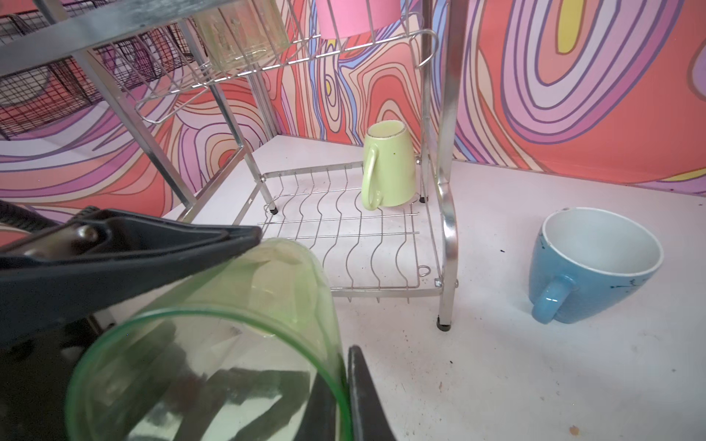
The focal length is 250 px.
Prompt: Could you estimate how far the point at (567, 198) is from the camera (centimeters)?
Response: 40.3

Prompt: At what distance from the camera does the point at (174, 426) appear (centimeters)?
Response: 10.4

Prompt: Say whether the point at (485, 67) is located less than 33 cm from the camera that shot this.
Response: No.

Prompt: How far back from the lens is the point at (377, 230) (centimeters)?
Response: 43.7

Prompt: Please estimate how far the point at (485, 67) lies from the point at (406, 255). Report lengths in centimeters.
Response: 36.0

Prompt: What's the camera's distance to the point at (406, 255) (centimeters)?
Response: 38.5

